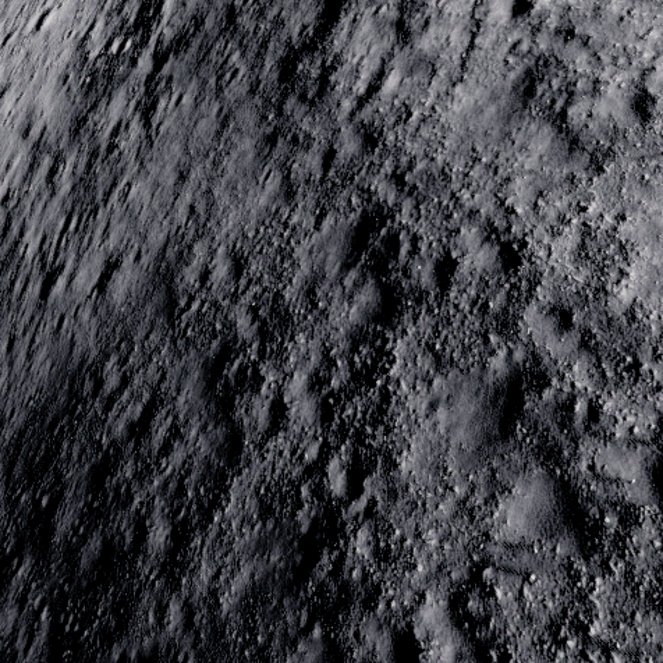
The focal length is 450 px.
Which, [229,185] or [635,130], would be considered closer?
[635,130]

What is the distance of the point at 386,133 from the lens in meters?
9.54

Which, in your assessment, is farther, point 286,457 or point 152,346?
point 152,346

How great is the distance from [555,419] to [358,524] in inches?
133

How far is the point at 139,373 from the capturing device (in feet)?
35.6

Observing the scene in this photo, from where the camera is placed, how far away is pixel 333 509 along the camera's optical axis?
25.2 ft

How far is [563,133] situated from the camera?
7922 millimetres

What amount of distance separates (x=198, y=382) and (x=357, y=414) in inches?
153

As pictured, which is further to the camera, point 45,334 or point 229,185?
point 45,334

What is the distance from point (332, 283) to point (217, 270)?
3.21 m

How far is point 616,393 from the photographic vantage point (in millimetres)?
6434

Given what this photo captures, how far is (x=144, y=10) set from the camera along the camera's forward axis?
54.4ft

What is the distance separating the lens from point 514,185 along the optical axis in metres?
7.97

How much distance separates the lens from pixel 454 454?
23.3 feet

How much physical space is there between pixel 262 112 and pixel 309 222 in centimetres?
422

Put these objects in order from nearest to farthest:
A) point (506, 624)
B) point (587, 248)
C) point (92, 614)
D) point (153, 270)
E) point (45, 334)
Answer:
point (506, 624)
point (587, 248)
point (92, 614)
point (153, 270)
point (45, 334)

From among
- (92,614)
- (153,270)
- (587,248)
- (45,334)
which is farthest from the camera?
(45,334)

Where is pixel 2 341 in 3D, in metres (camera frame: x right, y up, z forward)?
(-11.23, -0.34, 14.45)

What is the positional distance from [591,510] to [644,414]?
1.43 metres

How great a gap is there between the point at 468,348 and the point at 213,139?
9.30 m

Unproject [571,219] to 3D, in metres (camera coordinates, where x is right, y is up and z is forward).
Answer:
(3.85, 1.84, 7.39)

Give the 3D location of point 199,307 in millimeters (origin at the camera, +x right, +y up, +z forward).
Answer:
(-3187, 604, 10477)

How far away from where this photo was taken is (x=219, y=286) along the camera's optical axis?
10398 mm
